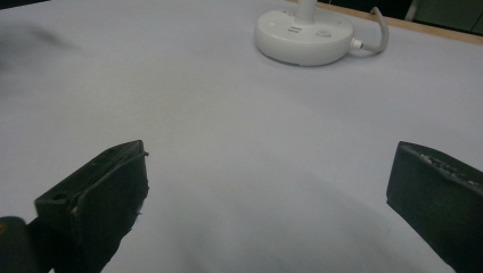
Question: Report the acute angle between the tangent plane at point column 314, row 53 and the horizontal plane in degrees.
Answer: 80 deg.

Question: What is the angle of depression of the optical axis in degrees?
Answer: 45 deg.

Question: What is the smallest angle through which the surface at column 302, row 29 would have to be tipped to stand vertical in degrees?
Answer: 87 deg.

